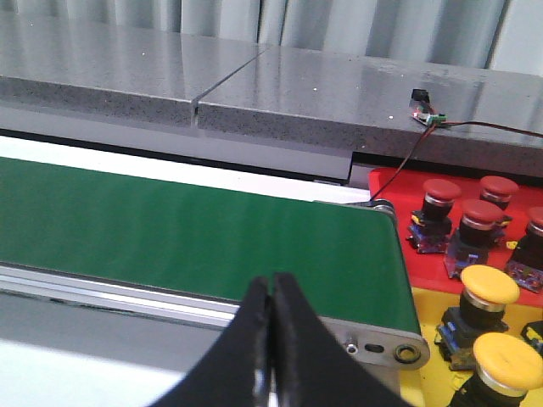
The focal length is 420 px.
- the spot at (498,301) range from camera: 28.5 cm.
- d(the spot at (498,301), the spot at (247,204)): 20.9 cm.
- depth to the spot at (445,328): 32.4 cm.
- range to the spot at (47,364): 29.8 cm.
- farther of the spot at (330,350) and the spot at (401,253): The spot at (401,253).
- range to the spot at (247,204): 38.1 cm.
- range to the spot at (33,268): 28.1 cm.
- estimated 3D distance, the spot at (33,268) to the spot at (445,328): 30.1 cm.
